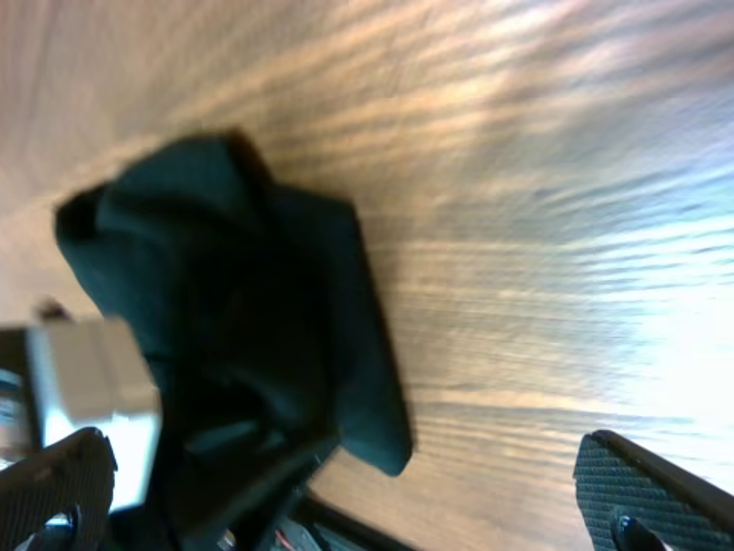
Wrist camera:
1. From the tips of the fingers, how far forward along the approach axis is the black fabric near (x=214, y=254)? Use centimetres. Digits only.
14.4
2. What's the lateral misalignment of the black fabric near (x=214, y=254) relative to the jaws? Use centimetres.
left by 6.2
